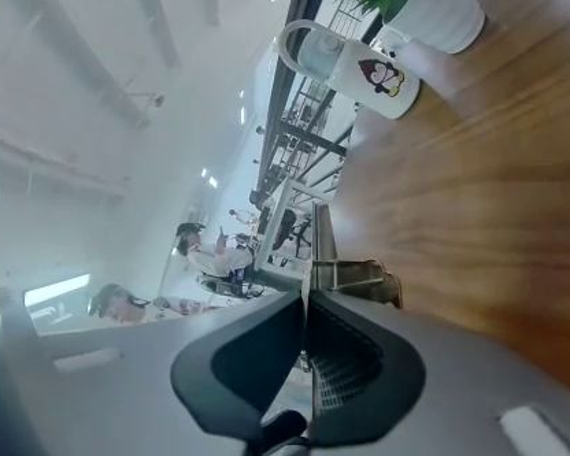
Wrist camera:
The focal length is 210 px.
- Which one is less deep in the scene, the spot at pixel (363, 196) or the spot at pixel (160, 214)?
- the spot at pixel (363, 196)
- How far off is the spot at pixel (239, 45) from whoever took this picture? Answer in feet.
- 11.5 ft
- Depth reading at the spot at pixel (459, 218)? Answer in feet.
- 0.5 ft
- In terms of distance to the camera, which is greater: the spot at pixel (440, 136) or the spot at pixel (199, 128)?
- the spot at pixel (199, 128)
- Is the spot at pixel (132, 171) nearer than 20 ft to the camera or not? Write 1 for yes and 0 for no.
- 1
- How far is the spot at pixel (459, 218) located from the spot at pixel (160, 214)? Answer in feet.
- 14.3 ft
